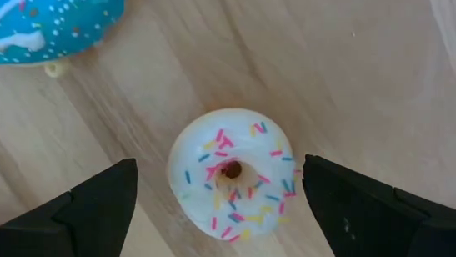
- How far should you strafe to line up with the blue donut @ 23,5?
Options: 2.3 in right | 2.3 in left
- 2.3 in left
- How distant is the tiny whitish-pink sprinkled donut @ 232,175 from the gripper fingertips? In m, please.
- 0.008 m
